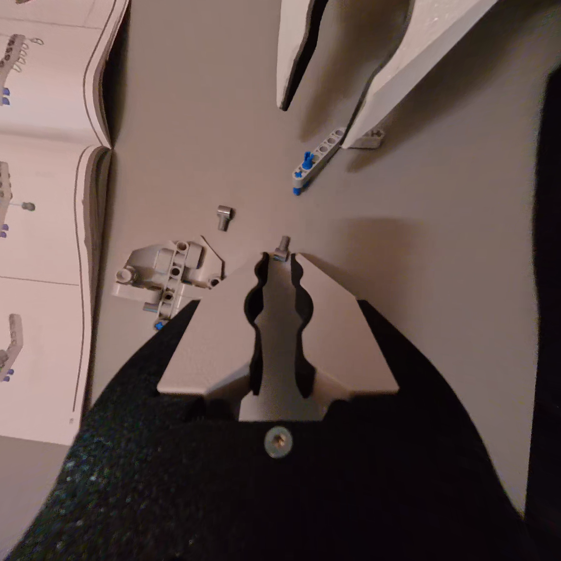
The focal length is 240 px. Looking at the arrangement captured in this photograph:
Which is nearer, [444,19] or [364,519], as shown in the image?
[364,519]

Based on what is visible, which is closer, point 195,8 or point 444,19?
point 444,19

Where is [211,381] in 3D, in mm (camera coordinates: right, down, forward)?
(-19, 28, 66)

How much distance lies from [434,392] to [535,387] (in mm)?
154

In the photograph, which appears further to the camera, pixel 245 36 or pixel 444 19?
pixel 245 36

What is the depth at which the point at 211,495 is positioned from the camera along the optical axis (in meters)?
0.043

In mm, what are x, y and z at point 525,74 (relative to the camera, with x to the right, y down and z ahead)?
(156, -131, 150)

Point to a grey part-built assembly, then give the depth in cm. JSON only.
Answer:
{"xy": [164, 279], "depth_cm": 14.6}

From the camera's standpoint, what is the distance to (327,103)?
0.500ft

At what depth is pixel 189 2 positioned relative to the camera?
0.153m

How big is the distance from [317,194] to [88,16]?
0.598 ft

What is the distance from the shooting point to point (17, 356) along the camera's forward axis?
0.154 m

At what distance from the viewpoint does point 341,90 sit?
152 millimetres

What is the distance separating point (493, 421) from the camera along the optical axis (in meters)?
0.151

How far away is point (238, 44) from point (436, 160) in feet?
0.487

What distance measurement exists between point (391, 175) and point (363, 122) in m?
0.061

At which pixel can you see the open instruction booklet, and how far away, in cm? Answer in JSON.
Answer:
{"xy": [45, 212], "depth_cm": 14.1}

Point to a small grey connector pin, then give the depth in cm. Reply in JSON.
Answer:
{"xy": [282, 247], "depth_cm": 15.0}

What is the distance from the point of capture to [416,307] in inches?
6.00

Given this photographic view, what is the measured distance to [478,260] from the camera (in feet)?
0.496
